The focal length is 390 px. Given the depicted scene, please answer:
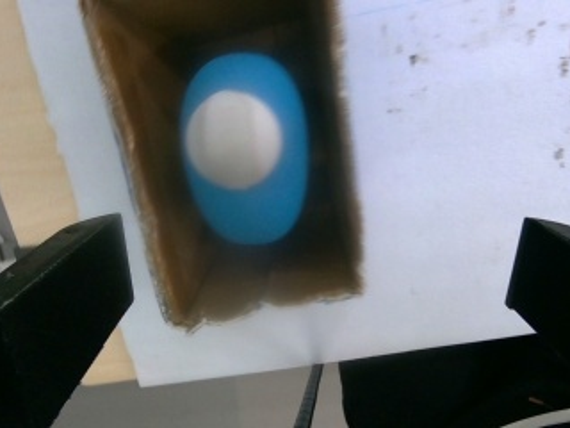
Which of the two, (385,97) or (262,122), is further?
(385,97)

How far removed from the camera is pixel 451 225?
33.6 cm

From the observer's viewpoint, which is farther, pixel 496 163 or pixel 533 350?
pixel 533 350

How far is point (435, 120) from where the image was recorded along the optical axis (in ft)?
1.033

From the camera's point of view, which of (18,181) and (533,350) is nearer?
(18,181)

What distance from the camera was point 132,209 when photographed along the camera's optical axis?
34.6 cm

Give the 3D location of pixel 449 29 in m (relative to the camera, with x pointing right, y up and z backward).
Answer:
(0.127, 0.142, -0.298)

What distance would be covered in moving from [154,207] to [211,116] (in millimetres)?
73

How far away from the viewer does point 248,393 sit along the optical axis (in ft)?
3.651

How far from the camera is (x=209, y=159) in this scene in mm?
131

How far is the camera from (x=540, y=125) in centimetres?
31.4

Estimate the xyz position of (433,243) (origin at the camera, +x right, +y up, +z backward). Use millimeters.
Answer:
(130, -26, -340)

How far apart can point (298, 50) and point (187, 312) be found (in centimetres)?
21.5

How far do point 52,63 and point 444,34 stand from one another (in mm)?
319

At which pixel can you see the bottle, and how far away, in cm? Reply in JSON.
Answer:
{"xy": [243, 147], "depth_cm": 12.9}

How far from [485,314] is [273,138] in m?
0.315

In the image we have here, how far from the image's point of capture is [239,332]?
367 mm

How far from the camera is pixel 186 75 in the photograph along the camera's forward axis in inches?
10.69
